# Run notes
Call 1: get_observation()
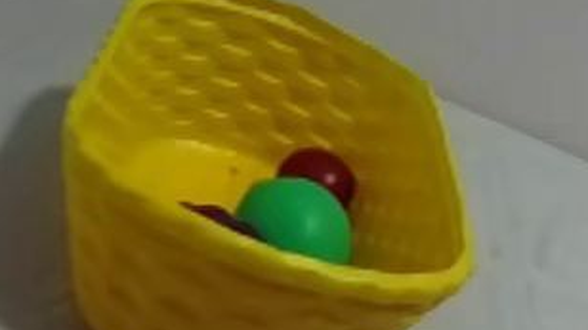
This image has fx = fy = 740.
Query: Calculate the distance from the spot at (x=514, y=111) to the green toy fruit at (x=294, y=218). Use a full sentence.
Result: distance from the spot at (x=514, y=111) to the green toy fruit at (x=294, y=218) is roughly 0.371 metres
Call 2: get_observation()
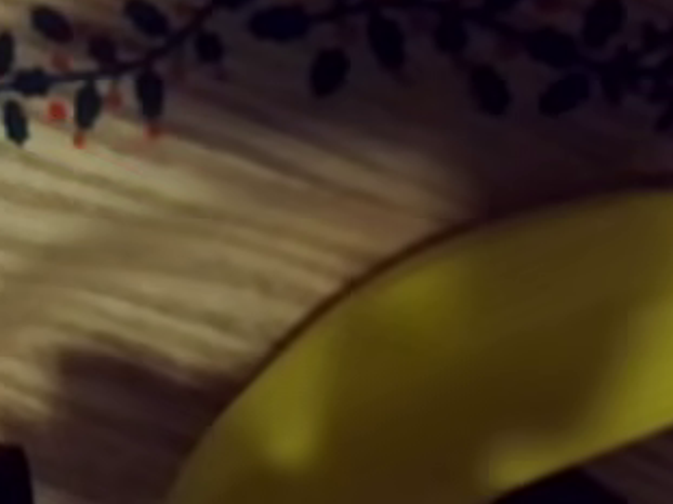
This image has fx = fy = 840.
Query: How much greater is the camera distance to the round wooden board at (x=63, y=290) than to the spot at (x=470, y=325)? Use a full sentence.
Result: Compared with the spot at (x=470, y=325), the round wooden board at (x=63, y=290) is farther from the lens by 0.029 metres.
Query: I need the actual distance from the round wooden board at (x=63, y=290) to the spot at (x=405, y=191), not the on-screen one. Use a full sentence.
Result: The spot at (x=405, y=191) lies at a distance from the round wooden board at (x=63, y=290) of about 0.069 metres.
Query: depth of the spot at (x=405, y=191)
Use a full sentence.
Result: In this image, the depth of the spot at (x=405, y=191) is roughly 0.132 metres.
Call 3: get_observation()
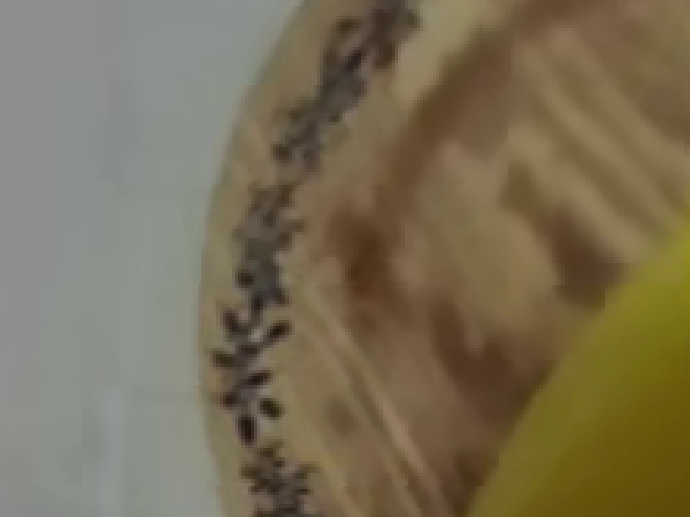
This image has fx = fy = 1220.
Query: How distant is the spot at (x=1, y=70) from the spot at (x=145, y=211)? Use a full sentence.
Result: The distance from the spot at (x=145, y=211) to the spot at (x=1, y=70) is 0.086 metres.
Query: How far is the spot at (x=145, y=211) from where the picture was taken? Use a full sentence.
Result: Along the camera's viewing axis, the spot at (x=145, y=211) is 0.407 metres out.
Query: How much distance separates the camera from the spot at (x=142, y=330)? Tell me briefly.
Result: The spot at (x=142, y=330) is at a depth of 0.410 metres.
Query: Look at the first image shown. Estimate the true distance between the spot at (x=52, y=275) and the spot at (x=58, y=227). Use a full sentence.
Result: The distance separating the spot at (x=52, y=275) and the spot at (x=58, y=227) is roughly 0.036 metres.
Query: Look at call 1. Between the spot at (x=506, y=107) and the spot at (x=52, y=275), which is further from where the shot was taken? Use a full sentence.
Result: Of the spot at (x=52, y=275) and the spot at (x=506, y=107), the one sitting further away is the spot at (x=506, y=107).
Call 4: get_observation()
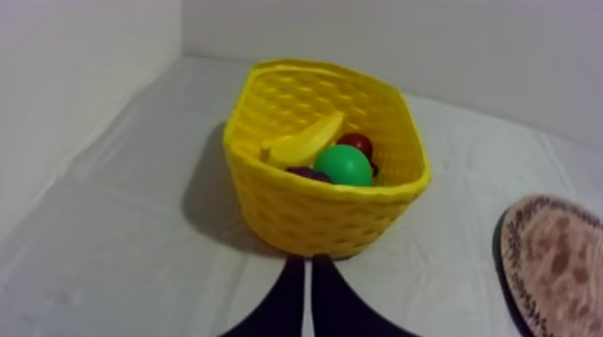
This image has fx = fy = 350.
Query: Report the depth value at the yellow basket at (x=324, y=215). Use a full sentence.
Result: The camera sees the yellow basket at (x=324, y=215) at a depth of 0.282 metres.
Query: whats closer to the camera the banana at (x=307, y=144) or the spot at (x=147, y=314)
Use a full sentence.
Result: Checking the banana at (x=307, y=144) against the spot at (x=147, y=314), the one with less depth is the spot at (x=147, y=314).
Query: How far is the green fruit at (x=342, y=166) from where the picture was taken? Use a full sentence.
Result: Seen from the camera, the green fruit at (x=342, y=166) lies at a depth of 0.359 metres.
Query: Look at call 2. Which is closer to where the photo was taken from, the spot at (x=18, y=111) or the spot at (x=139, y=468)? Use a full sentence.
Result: Of the spot at (x=18, y=111) and the spot at (x=139, y=468), the one in front from the camera's view is the spot at (x=18, y=111).
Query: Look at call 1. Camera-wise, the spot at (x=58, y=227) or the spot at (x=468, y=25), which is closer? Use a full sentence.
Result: Of the spot at (x=468, y=25) and the spot at (x=58, y=227), the one nearer the lens is the spot at (x=58, y=227).
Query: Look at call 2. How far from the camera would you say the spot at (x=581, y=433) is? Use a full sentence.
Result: The camera sees the spot at (x=581, y=433) at a depth of 0.127 metres.
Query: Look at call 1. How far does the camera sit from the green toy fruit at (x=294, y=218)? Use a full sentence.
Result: The picture puts the green toy fruit at (x=294, y=218) at a depth of 0.366 metres.
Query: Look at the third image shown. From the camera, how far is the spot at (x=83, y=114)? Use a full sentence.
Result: Seen from the camera, the spot at (x=83, y=114) lies at a depth of 0.419 metres.
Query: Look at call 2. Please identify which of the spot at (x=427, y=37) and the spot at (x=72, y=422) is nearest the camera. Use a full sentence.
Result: The nearer to the camera, of the spot at (x=427, y=37) and the spot at (x=72, y=422), is the spot at (x=427, y=37).
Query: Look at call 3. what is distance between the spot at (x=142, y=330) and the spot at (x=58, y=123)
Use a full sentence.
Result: Between the spot at (x=142, y=330) and the spot at (x=58, y=123), the distance is 0.081 metres.
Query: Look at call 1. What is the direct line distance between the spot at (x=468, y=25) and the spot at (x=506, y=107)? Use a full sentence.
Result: The straight-line distance between the spot at (x=468, y=25) and the spot at (x=506, y=107) is 0.084 metres.
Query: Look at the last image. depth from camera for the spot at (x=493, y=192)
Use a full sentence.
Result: Seen from the camera, the spot at (x=493, y=192) lies at a depth of 0.412 metres.
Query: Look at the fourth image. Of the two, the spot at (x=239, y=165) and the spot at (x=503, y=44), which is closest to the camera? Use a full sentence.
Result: Comparing the spot at (x=239, y=165) and the spot at (x=503, y=44), the smaller distance from the camera belongs to the spot at (x=239, y=165).
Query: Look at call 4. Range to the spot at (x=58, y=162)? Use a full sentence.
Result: The spot at (x=58, y=162) appears at a camera distance of 0.395 metres.
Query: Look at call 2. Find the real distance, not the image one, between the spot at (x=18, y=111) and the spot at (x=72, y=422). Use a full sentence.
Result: Measured in 3D, the distance from the spot at (x=18, y=111) to the spot at (x=72, y=422) is 0.067 metres.
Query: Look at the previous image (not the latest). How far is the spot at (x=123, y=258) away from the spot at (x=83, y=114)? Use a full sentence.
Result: From the spot at (x=123, y=258) to the spot at (x=83, y=114) it is 0.053 metres.
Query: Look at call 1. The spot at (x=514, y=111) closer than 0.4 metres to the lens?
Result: no
